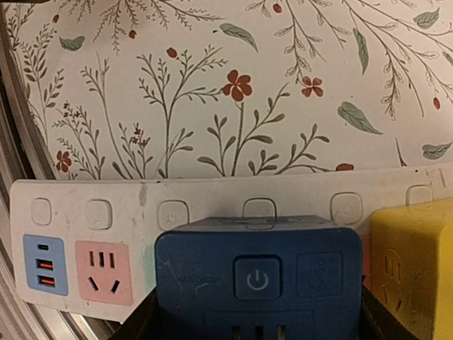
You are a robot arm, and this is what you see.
Is pulling the yellow cube at pixel (449, 258) to the right in the photo a way to move it away from the white power strip at pixel (88, 266)?
=> yes
If a cord tied at the lens exactly reached the yellow cube at pixel (449, 258), would it be too short for the white power strip at pixel (88, 266)?
=> yes
Suppose a sound pulse were emitted from the camera. Which would it hit sooner, the yellow cube at pixel (449, 258) or the white power strip at pixel (88, 266)?
=> the yellow cube
Is this statement true or false: the white power strip at pixel (88, 266) is not to the left of the yellow cube at pixel (449, 258)?
=> false
